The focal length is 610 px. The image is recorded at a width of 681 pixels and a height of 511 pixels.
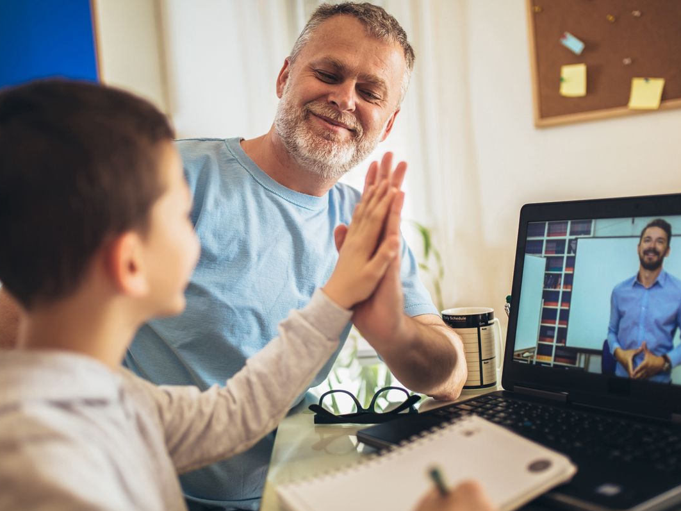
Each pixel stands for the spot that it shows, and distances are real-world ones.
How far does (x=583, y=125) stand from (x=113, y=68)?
209cm

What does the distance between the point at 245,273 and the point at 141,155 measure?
592 mm

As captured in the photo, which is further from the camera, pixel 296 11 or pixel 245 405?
pixel 296 11

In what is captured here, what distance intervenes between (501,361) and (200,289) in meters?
0.67

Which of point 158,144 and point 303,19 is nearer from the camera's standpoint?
point 158,144

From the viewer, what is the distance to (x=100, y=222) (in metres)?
0.55

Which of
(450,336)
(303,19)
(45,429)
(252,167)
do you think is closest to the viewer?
(45,429)

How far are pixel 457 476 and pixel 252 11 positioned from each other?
2551 millimetres

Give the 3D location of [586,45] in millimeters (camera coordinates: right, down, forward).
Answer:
(775, -662, 1946)

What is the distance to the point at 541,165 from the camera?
212cm

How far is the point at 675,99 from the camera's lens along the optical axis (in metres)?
1.83

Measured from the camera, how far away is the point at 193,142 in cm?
131

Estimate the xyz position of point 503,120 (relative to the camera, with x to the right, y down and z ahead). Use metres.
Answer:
(0.58, -0.48, 2.18)

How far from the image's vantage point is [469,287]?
2295 mm

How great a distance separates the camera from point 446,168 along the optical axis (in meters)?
2.32

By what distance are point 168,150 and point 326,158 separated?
0.67 metres

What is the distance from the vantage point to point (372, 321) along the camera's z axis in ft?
2.93

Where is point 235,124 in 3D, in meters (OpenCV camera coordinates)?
(-0.49, -0.61, 2.84)

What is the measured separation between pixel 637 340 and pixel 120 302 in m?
0.65

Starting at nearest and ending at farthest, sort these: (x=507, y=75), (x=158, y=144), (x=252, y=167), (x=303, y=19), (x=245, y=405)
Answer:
1. (x=158, y=144)
2. (x=245, y=405)
3. (x=252, y=167)
4. (x=507, y=75)
5. (x=303, y=19)

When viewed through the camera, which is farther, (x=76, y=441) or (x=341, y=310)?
(x=341, y=310)

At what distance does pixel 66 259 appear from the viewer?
55cm

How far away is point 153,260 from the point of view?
60cm
